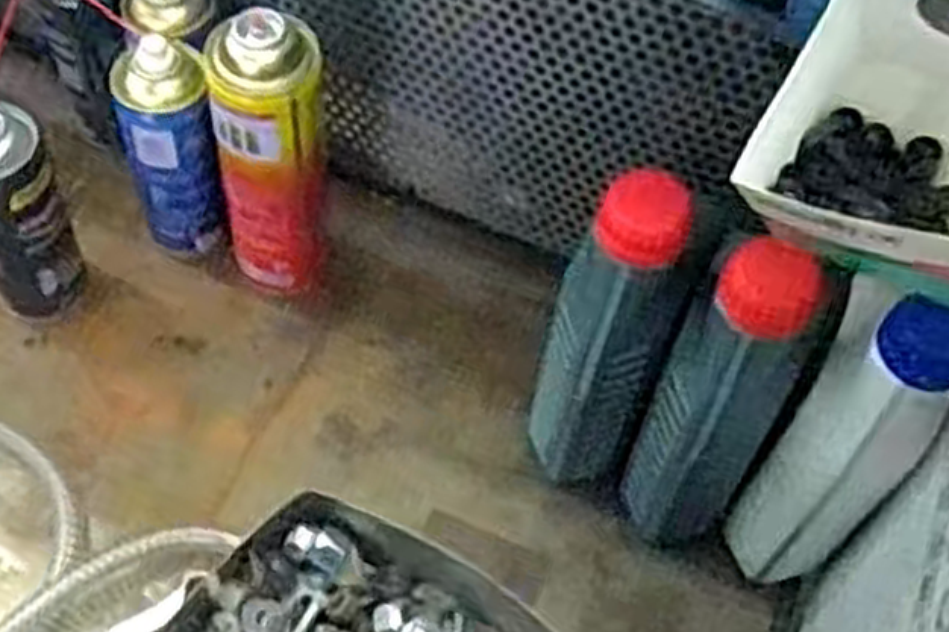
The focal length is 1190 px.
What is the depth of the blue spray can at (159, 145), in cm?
81.6
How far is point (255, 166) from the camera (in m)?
0.75
